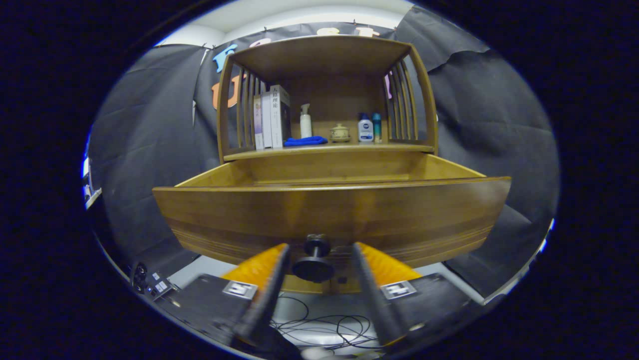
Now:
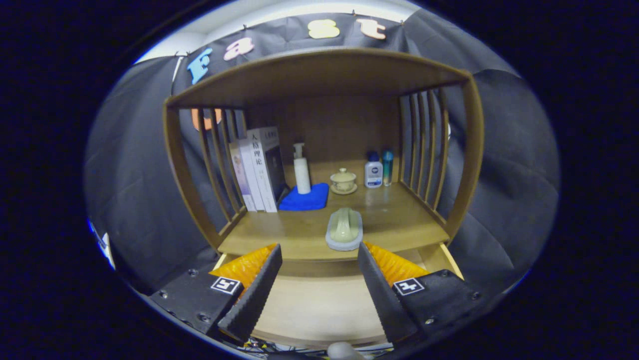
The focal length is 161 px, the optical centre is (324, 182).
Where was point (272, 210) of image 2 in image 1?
[278, 145]
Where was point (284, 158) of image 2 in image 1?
[292, 117]
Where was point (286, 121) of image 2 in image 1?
[298, 90]
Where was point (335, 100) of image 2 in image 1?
[335, 78]
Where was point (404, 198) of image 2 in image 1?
[390, 143]
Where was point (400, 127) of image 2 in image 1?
[384, 96]
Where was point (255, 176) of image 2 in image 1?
[270, 116]
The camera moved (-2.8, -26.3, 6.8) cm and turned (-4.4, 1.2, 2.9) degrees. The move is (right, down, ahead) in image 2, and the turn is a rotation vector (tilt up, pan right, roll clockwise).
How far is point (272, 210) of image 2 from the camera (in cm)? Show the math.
In image 1: (278, 145)
Lens distortion: too large to triangulate
Estimated depth ~ 43.8 cm
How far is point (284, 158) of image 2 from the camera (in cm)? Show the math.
In image 1: (292, 117)
Lens distortion: too large to triangulate
Estimated depth ~ 53.1 cm
